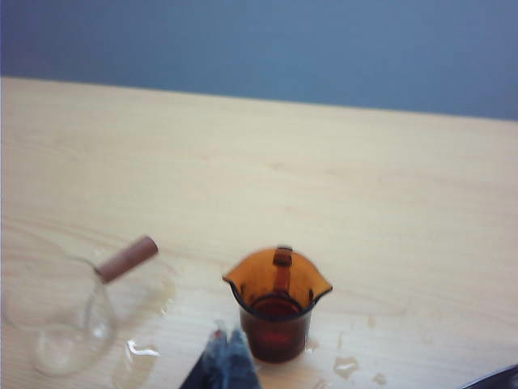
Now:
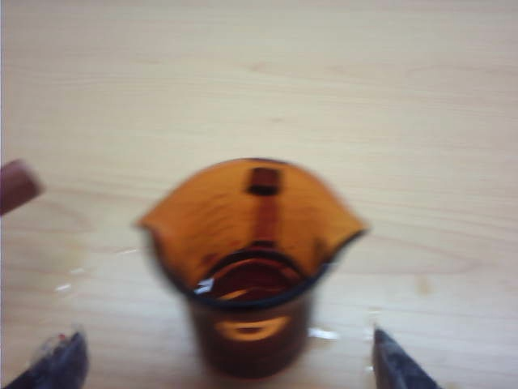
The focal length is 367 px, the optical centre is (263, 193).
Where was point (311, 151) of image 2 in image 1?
[313, 230]
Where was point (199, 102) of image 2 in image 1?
[240, 189]
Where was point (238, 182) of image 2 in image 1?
[270, 258]
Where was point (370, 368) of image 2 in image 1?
[337, 363]
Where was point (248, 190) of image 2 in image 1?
[275, 262]
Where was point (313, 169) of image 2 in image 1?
[314, 243]
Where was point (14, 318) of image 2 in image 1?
[140, 325]
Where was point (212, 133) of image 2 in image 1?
[249, 213]
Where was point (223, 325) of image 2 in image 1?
[263, 329]
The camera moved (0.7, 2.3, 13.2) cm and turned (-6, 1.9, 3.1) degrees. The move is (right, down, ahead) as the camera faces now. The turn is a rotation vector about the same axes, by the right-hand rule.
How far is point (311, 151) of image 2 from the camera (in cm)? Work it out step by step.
Same point in image 1: (313, 230)
Lens distortion: small
Without the rotation = (313, 230) rotated by (6, -1.9, -3.1) degrees = (301, 189)
Disparity in y = 189 − 151 = 38 px
Pixels from centre = 189 − 193 = -4 px
Depth = (focal length × move down − pixels from centre × move ahead) / disparity = (367 × 2.3 − (-4) × 13.2) / 38 = (844.1 − (-52.8)) / 38 = 896.9 / 38 = 23.6 cm
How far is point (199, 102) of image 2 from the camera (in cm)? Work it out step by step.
Same point in image 1: (240, 189)
Lens distortion: small
Without the rotation = (240, 189) rotated by (6, -1.9, -3.1) degrees = (226, 152)
Disparity in y = 152 − 102 = 50 px
Pixels from centre = 152 − 193 = -41 px
Depth = (focal length × move down − pixels from centre × move ahead) / disparity = (367 × 2.3 − (-41) × 13.2) / 50 = (844.1 − (-541.2)) / 50 = 1385.3 / 50 = 27.7 cm
